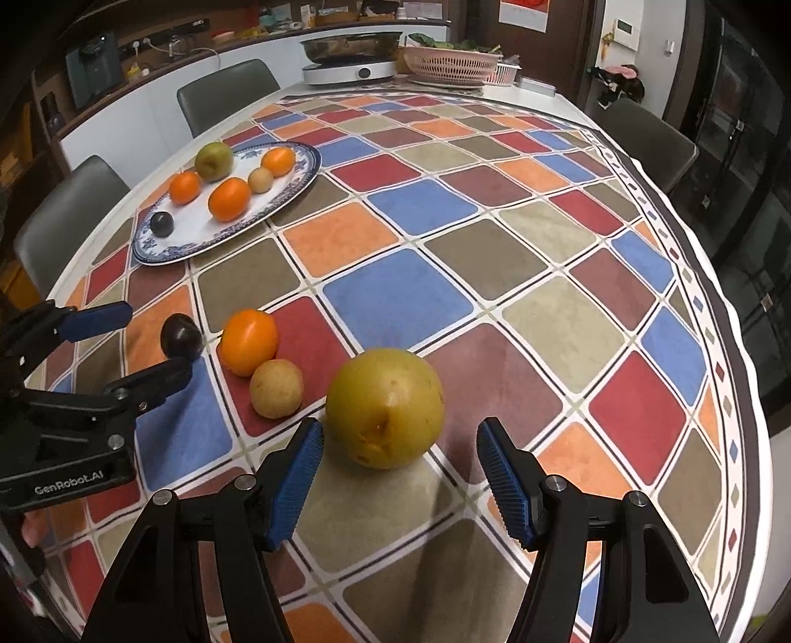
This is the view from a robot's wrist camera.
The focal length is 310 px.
**How broad is the big yellow pear at (385, 408)?**
4.4 cm wide.

**What is the direct line distance between the blue-patterned plate at (296, 191) and the big yellow pear at (385, 408)?**
Approximately 20.6 cm.

**From where the camera stands, is the big yellow pear at (385, 408) or the dark plum at (180, 337) closer?**
Going with the big yellow pear.

**Which is closer: the blue-patterned plate at (296, 191), the small brown fruit at (276, 389)?**
Going with the small brown fruit.

